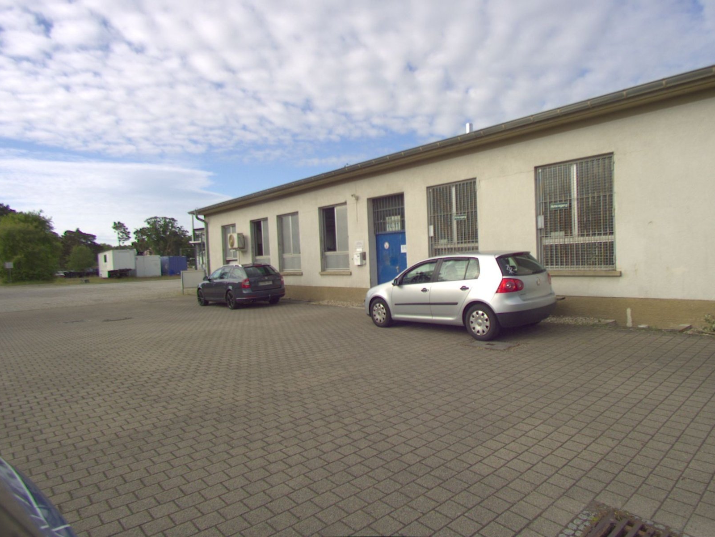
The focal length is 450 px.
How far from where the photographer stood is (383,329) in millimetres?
9183

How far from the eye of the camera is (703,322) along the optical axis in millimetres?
7334

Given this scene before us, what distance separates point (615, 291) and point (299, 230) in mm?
11179

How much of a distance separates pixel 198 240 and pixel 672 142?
7105 cm

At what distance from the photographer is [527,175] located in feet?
31.7

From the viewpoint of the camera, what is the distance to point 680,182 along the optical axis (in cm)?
748

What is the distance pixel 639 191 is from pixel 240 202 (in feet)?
50.6

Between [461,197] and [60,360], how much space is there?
29.3ft

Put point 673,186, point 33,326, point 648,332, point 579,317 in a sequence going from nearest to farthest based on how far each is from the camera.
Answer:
point 648,332 < point 673,186 < point 579,317 < point 33,326

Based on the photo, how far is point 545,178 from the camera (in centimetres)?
955

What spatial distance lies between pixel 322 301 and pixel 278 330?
20.4 feet

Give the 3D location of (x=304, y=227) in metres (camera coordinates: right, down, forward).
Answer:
(-1.94, -1.46, 16.49)

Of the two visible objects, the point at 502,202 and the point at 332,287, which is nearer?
the point at 502,202

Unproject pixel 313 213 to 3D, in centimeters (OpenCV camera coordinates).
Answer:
(-154, -190, 1600)

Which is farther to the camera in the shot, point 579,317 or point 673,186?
point 579,317

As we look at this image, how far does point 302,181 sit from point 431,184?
210 inches

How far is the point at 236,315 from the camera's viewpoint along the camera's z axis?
13.5 metres

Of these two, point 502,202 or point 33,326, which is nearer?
point 502,202

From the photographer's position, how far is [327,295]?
15.6 m

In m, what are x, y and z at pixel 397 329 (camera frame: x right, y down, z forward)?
(0.82, 1.22, 9.17)

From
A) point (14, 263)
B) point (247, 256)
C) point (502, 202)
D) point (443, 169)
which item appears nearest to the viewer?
point (502, 202)

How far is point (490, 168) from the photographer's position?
1038 centimetres

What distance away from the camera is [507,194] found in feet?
32.9
